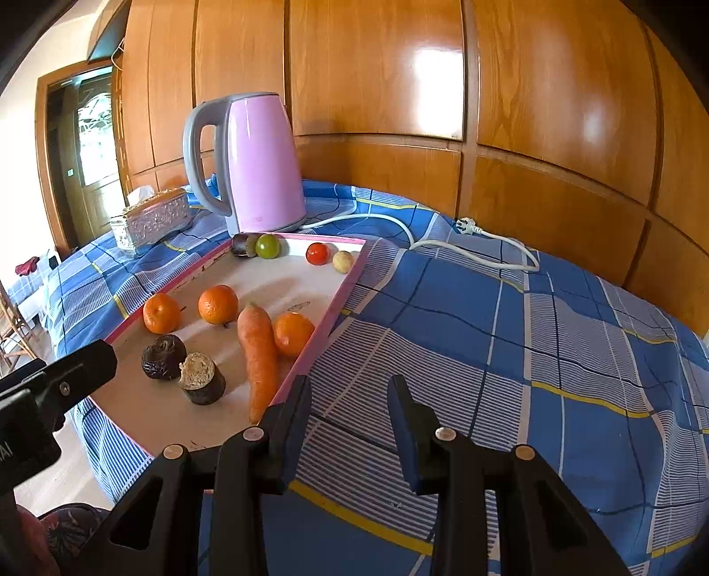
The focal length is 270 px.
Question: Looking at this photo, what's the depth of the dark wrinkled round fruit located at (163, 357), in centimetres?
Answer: 17.5 centimetres

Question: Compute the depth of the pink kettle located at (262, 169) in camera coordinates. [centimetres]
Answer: 35.3 centimetres

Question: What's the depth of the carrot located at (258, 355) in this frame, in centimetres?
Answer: 18.1 centimetres

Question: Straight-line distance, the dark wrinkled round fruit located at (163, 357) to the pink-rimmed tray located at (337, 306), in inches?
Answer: 6.1 inches

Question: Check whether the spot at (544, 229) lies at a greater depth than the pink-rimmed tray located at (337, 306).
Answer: Yes

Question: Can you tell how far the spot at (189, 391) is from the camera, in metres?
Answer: 0.156 metres

